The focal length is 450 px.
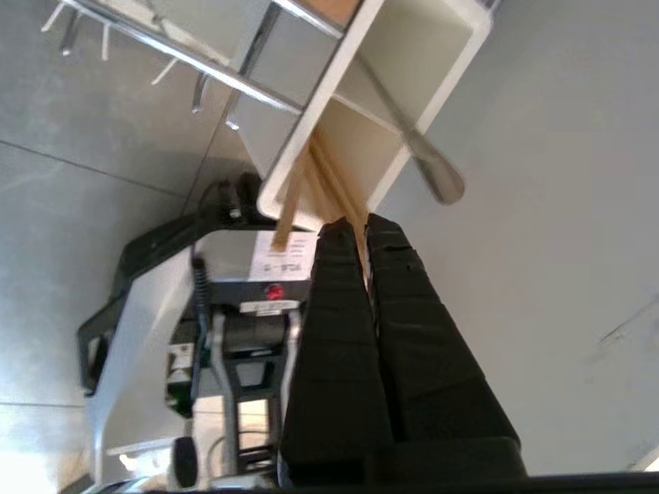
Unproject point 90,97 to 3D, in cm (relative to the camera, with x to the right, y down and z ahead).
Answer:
(-38.9, -24.3, 72.3)

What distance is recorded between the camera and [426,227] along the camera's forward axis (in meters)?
0.28

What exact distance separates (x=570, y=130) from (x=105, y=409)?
2.739 feet

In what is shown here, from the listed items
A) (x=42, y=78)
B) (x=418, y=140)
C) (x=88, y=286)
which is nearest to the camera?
(x=418, y=140)

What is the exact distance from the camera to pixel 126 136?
2.532ft

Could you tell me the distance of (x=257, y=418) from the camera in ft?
2.85

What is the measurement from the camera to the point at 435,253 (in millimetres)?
270

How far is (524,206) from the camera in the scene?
230 mm

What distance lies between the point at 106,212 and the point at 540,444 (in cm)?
82.8

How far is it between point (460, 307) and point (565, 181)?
0.277 feet

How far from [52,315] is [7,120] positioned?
412mm

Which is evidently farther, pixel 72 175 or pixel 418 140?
pixel 72 175

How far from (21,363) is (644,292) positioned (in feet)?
3.76

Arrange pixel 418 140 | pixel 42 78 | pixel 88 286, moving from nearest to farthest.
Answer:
pixel 418 140, pixel 42 78, pixel 88 286

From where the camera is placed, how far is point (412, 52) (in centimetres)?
27.6

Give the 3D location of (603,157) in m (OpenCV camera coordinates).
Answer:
(0.125, -0.041, 0.204)

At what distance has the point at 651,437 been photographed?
169 millimetres

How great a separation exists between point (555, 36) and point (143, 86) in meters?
0.68

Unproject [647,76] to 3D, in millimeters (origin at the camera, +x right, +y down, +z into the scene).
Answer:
(139, -75, 195)

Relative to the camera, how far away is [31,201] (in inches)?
30.56

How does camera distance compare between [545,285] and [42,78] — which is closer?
[545,285]

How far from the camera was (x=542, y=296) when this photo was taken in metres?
0.21

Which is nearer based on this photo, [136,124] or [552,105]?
[552,105]
